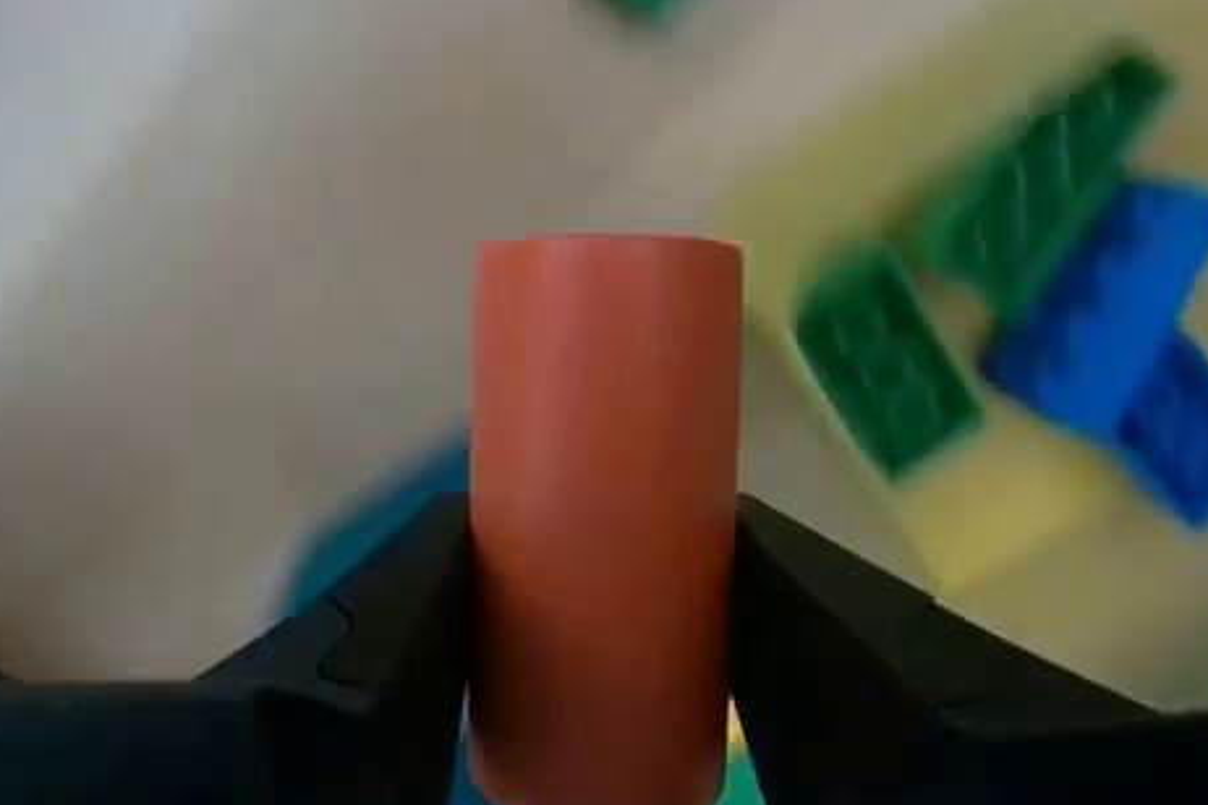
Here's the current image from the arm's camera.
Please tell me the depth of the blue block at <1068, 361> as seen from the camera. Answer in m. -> That's 0.213 m.
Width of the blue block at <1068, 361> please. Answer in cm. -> Approximately 3.0 cm.
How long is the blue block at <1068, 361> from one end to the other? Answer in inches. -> 2.5 in.
